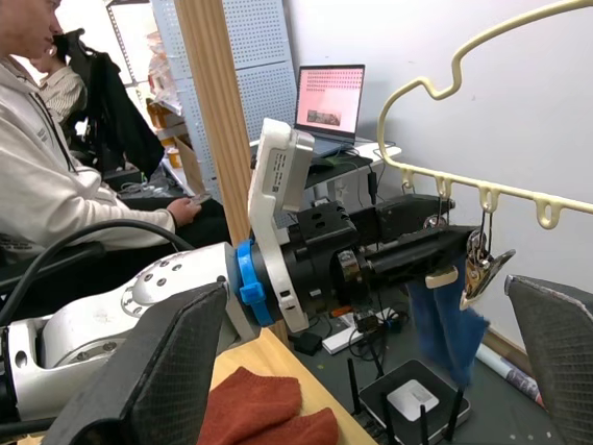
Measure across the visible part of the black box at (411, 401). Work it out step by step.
Real size ≈ 21.7 cm
Opposite edges: (388, 374), (442, 436)
Size in the image = sqrt((442 - 388)^2 + (436 - 374)^2) = 82 px
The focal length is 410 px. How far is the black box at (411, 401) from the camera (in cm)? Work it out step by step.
Distance from the camera = focal length * real size / size in the image = 410 * 21.7 / 82 = 108.5 cm
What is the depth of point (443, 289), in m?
0.249
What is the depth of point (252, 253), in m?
0.219
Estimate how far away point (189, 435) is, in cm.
7.7
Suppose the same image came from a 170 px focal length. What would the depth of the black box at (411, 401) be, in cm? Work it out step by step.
Distance from the camera = focal length * real size / size in the image = 170 * 21.7 / 82 = 45.0 cm
